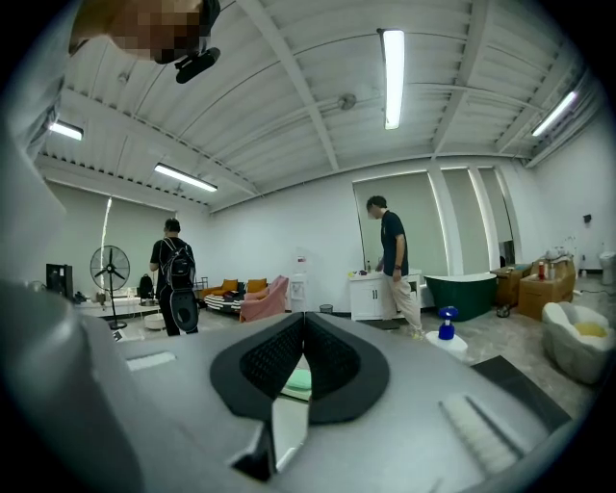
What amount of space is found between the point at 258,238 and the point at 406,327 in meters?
3.026

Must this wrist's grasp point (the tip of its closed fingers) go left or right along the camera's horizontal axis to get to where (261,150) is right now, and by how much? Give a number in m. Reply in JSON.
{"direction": "left", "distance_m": 0.700}

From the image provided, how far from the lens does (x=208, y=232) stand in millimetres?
3589

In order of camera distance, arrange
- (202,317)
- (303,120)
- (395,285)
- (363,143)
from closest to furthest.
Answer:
(395,285) → (303,120) → (363,143) → (202,317)

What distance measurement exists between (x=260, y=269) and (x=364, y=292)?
2.082 m

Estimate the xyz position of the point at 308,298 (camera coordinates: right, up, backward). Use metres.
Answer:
(0.014, -0.903, -2.293)

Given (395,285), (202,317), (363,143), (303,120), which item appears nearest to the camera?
(395,285)

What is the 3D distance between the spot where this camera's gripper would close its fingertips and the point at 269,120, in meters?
2.100

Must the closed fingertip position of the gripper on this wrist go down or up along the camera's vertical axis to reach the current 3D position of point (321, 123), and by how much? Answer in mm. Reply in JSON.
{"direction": "up", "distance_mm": 1476}

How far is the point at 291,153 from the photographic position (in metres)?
2.097

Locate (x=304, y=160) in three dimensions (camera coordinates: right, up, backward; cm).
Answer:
(-5.1, 143.7, -229.9)

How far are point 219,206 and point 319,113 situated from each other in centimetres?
325.2

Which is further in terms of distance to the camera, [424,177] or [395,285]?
[424,177]

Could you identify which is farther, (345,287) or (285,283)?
(345,287)

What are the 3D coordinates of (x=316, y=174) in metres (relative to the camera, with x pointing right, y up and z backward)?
(0.157, 1.265, -2.510)

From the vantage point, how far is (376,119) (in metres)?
1.461

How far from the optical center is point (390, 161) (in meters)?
2.060

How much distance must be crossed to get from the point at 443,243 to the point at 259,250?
346.2 cm

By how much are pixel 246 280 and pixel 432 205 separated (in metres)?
3.939

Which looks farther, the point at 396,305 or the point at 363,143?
the point at 363,143

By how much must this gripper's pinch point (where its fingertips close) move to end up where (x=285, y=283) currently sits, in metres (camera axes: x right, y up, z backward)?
(-0.284, -0.467, -1.748)

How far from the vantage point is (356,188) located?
2479mm

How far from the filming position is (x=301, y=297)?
2.217 metres

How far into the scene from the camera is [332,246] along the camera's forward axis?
8.114 feet

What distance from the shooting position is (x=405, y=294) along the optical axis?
123.7 centimetres

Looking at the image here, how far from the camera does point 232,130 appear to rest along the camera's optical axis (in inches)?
57.75

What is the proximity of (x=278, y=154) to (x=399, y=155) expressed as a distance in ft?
6.609
